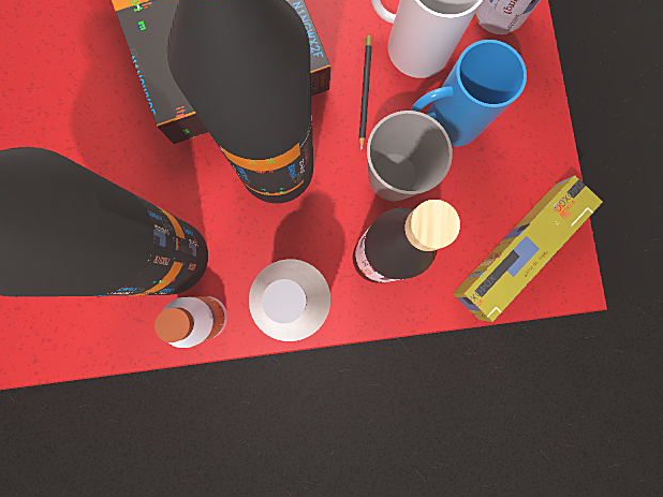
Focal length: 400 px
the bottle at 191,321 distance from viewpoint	355 millimeters
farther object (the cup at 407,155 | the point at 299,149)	The cup at 407,155
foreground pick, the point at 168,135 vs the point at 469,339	The point at 168,135
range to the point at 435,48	438 millimeters
